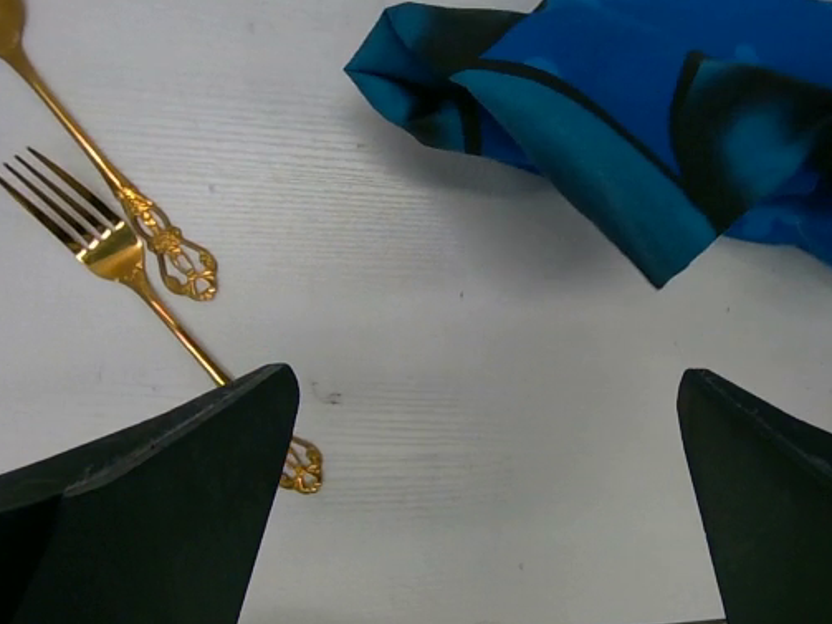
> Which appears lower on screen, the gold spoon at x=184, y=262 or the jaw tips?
In the image, the jaw tips appear lower than the gold spoon at x=184, y=262.
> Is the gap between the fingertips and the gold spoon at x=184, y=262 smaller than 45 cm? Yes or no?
Yes
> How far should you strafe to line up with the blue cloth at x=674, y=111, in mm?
It comes to 68 mm to the right.
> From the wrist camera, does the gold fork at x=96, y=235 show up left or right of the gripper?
It's left for the gold fork at x=96, y=235.
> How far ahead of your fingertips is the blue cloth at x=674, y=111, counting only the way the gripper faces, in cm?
The blue cloth at x=674, y=111: 13.6 cm.
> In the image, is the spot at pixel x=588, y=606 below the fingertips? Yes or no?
Yes.
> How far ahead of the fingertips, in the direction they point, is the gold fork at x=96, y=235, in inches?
Looks like 5.1 in.
